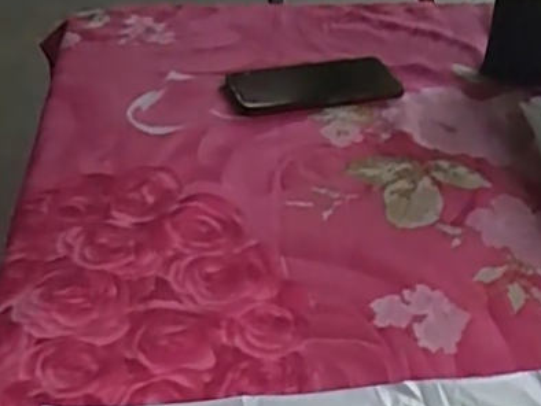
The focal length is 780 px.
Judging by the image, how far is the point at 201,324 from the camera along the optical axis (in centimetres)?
49.5

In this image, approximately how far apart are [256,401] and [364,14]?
0.548m

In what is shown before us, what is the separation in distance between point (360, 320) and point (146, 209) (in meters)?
0.191

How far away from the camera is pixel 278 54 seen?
811mm

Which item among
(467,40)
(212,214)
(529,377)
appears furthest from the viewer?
(467,40)

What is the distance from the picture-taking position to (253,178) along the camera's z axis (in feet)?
2.007

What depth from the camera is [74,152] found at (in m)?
0.658

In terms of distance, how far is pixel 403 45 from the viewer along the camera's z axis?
2.674 feet

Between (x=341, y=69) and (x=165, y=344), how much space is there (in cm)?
36.4

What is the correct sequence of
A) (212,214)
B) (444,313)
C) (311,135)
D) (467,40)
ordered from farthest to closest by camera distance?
(467,40)
(311,135)
(212,214)
(444,313)

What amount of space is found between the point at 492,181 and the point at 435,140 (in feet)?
0.233

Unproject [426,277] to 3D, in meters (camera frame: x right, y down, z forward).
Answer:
(0.107, 0.052, 0.531)

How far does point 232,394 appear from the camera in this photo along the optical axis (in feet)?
1.481

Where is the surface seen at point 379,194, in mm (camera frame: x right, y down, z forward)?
(86, -7, 610)

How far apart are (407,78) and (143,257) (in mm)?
333

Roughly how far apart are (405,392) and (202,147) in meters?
0.295

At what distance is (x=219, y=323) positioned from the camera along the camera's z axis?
0.495m

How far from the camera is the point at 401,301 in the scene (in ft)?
1.689

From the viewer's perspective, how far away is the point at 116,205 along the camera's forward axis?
0.594 meters

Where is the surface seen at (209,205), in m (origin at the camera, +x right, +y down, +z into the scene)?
(-0.047, 0.002, 0.597)

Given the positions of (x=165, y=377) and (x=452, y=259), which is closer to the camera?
(x=165, y=377)

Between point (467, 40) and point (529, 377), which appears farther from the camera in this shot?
point (467, 40)

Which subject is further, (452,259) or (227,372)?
(452,259)
